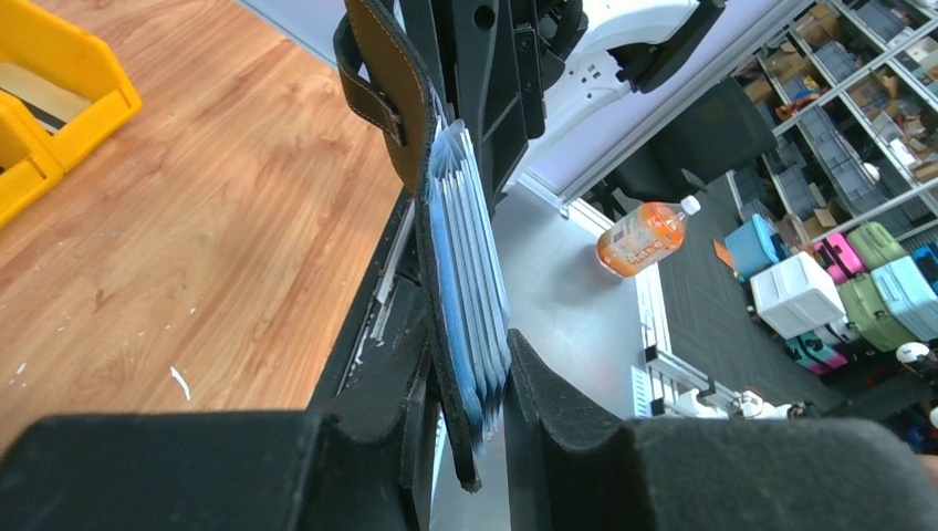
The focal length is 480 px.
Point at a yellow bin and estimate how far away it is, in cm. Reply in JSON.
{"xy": [73, 102], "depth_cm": 47.6}
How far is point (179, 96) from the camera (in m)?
0.57
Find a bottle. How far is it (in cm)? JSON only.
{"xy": [643, 238], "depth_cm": 88.0}
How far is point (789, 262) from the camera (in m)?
3.63
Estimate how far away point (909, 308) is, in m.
3.18
